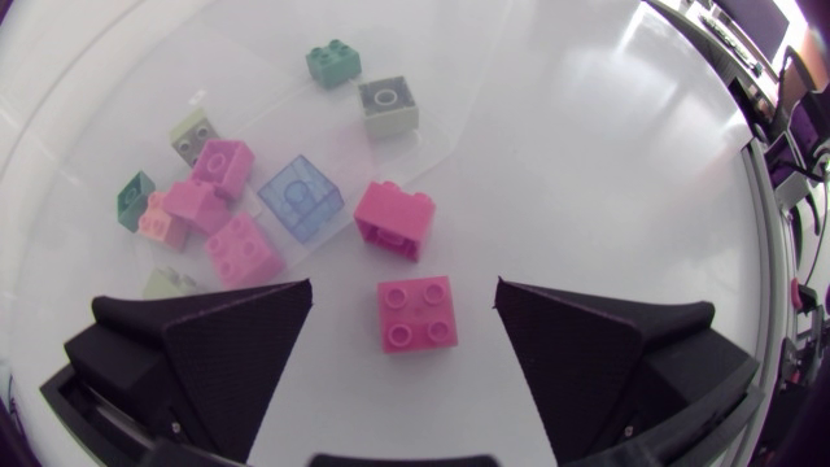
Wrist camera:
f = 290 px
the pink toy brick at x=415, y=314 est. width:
3.0 cm
